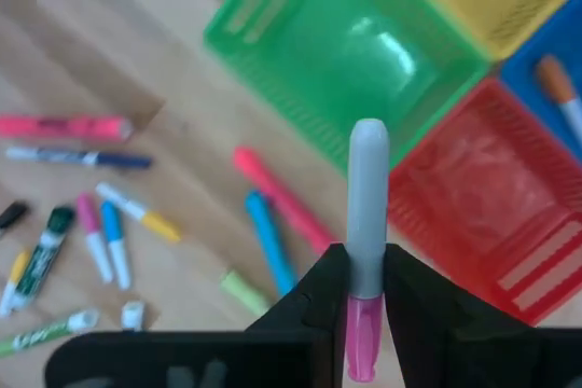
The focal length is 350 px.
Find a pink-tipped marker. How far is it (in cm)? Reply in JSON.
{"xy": [300, 217], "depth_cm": 29.3}
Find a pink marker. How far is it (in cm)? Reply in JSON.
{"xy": [86, 206], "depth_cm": 32.1}
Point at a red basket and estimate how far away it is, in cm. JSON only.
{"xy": [500, 208], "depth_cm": 28.8}
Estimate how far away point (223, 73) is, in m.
0.288
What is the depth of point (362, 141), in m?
0.090
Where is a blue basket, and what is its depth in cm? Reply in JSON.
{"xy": [568, 38], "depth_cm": 25.2}
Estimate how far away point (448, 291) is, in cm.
7.2
